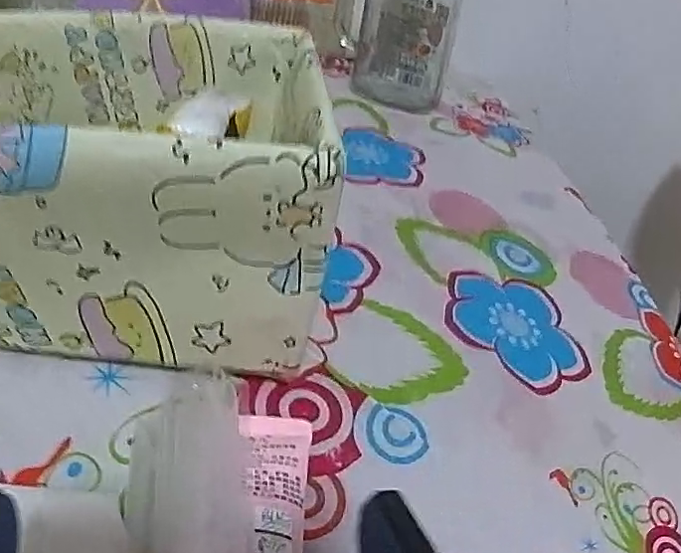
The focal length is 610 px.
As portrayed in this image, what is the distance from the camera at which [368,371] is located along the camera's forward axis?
9.99 inches

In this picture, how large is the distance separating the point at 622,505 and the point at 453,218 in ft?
0.661

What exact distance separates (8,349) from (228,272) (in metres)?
0.101

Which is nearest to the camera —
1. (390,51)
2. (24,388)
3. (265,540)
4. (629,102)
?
(265,540)

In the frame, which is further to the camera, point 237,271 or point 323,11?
point 323,11

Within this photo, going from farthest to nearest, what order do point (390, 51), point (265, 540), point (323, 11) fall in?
point (323, 11) > point (390, 51) > point (265, 540)

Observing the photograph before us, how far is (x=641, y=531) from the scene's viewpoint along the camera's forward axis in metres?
0.217

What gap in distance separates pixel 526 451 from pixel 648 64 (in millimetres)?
609

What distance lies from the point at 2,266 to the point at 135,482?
8.6 centimetres

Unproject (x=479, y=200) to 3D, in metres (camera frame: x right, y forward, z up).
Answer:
(0.095, 0.405, 0.051)

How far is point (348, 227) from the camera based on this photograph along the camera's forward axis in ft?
1.111

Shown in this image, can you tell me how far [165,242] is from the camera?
18.8cm

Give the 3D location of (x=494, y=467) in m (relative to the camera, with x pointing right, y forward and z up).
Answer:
(0.063, 0.228, -0.072)

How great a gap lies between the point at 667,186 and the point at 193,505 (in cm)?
79.6

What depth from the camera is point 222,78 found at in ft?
0.991

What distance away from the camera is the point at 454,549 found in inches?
7.69

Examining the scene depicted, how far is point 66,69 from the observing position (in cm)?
28.6

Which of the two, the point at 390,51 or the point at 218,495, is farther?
the point at 390,51

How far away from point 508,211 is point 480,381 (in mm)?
172

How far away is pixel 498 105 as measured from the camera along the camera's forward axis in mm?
584

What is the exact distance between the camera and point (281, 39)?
0.975 feet

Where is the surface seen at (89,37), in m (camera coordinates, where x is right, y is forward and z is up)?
(-0.121, 0.280, 0.127)

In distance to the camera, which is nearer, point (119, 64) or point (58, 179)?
point (58, 179)
